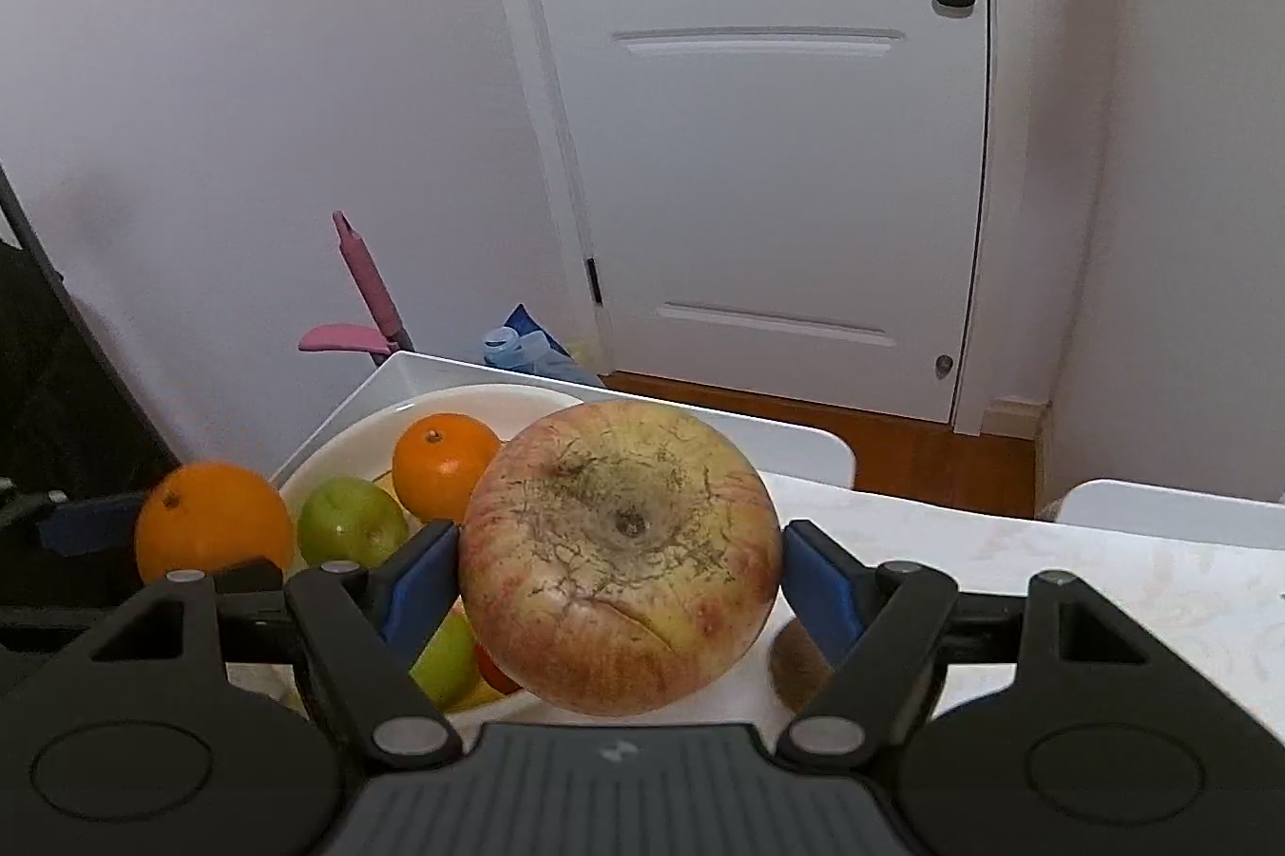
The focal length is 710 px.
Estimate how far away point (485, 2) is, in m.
1.124
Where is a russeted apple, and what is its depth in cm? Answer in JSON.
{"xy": [619, 554], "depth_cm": 11.5}
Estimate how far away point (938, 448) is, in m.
1.319
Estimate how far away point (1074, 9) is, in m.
0.773
